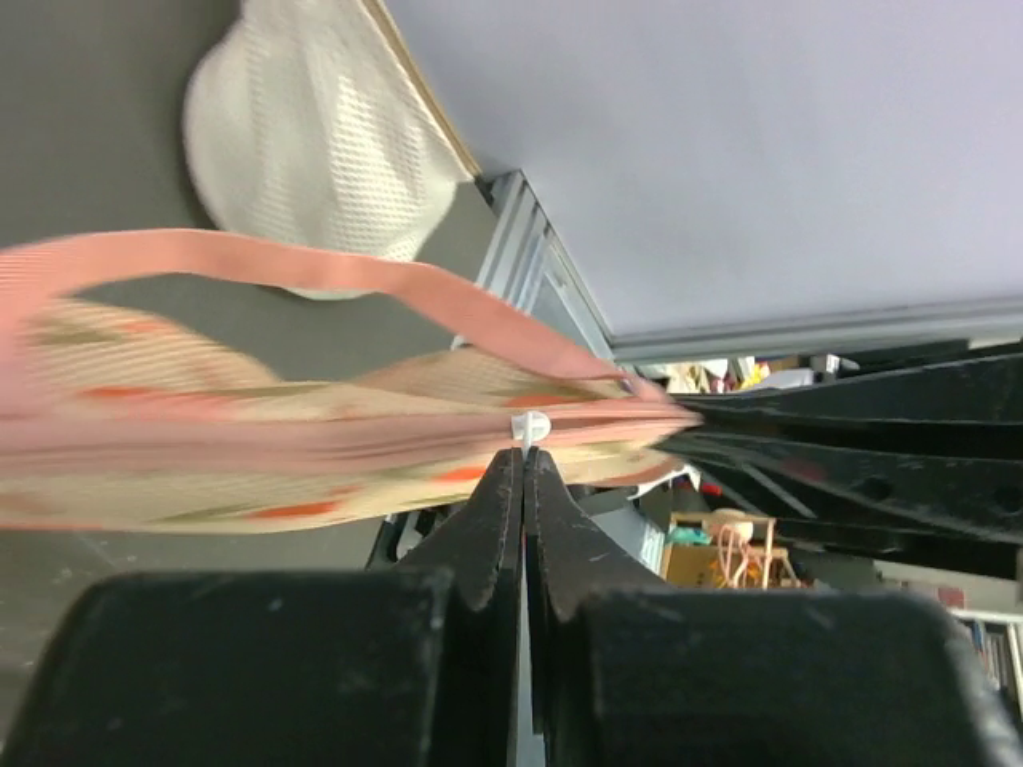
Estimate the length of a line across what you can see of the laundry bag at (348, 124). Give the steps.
Physical span ≈ 14.8 cm
Opposite edges: (186, 97), (460, 143)
Apparent span = sqrt((460 - 186)^2 + (143 - 97)^2) = 278 px
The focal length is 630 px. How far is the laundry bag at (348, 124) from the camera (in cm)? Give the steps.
Depth = focal length * physical span / apparent span = 630 * 14.8 / 278 = 33.5 cm
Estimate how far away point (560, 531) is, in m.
0.093
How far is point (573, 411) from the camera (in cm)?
17.5
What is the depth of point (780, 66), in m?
0.494
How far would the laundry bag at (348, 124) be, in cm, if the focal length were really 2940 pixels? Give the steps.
Depth = focal length * physical span / apparent span = 2940 * 14.8 / 278 = 156.5 cm
